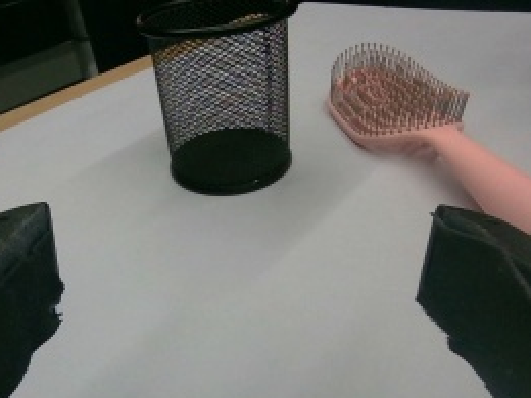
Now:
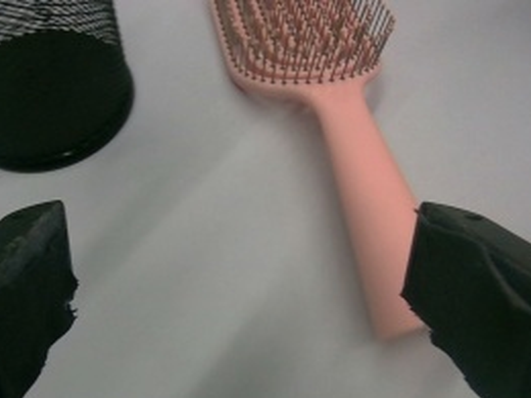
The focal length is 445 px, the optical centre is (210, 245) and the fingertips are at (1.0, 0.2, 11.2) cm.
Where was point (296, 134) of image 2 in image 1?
[414, 168]
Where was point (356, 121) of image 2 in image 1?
[463, 142]
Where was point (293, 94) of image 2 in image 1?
[406, 137]
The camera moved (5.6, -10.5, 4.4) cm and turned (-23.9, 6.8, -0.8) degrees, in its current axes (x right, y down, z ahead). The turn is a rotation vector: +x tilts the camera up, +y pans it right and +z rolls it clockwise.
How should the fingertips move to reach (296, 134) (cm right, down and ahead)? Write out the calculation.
Same point in image 1: (414, 168)
Lens distortion: small
With the camera's turn undone = (414, 168) rotated by (23.9, -6.8, 0.8) degrees = (384, -39)
Disparity in y = -39 - 134 = -173 px
Pixels from centre = -39 - 245 = -284 px
Depth = (focal length · move down - pixels from centre · move ahead) / disparity = (445 · (-10.5) - (-284) · 4.4) / (-173) = (-4672.5 - (-1249.6)) / (-173) = -3422.9 / (-173) = 19.8 cm
Right of the camera = (x - centre x) · depth / focal length = (296 - 210) · 19.8 / 445 = 3.8 cm
Down from the camera = (y - centre y) · depth / focal length = (134 - 245) · 19.8 / 445 = -4.9 cm
From the fingertips = (right, down, depth) - fingertips = (3.8, -4.9, 19.8) - (1.0, 0.2, 11.2) = (2.8, -5.1, 8.6) cm
Is that point where the fingertips would close? no
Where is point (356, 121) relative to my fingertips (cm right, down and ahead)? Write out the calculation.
Same point in image 1: (463, 142)
Lens distortion: small
With the camera's turn undone = (463, 142) rotated by (23.9, -6.8, 0.8) degrees = (443, -70)
Disparity in y = -70 - 121 = -191 px
Pixels from centre = -70 - 245 = -315 px
Depth = (focal length · move down - pixels from centre · move ahead) / disparity = (445 · (-10.5) - (-315) · 4.4) / (-191) = (-4672.5 - (-1386)) / (-191) = -3286.5 / (-191) = 17.2 cm
Right of the camera = (x - centre x) · depth / focal length = (356 - 210) · 17.2 / 445 = 5.6 cm
Down from the camera = (y - centre y) · depth / focal length = (121 - 245) · 17.2 / 445 = -4.8 cm
From the fingertips = (right, down, depth) - fingertips = (5.6, -4.8, 17.2) - (1.0, 0.2, 11.2) = (4.6, -5.0, 6.0) cm
Is that point where the fingertips would close? no
